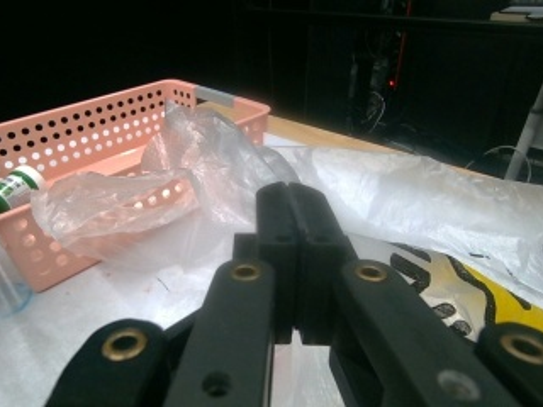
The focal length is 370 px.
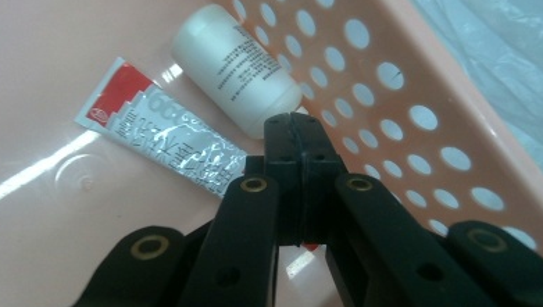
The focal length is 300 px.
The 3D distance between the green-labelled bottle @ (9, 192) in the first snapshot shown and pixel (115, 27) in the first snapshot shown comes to 3 feet.
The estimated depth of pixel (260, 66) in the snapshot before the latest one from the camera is 5 feet.
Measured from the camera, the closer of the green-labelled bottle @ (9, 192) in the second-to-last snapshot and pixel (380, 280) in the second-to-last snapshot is pixel (380, 280) in the second-to-last snapshot.
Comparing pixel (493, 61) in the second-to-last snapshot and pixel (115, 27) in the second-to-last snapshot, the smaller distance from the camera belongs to pixel (115, 27) in the second-to-last snapshot.
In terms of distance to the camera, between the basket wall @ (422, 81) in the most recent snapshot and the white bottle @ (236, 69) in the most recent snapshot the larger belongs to the white bottle.
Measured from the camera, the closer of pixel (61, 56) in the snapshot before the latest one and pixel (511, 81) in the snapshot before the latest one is pixel (61, 56) in the snapshot before the latest one.
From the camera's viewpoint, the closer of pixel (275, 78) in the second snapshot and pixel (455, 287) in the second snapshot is pixel (455, 287) in the second snapshot.
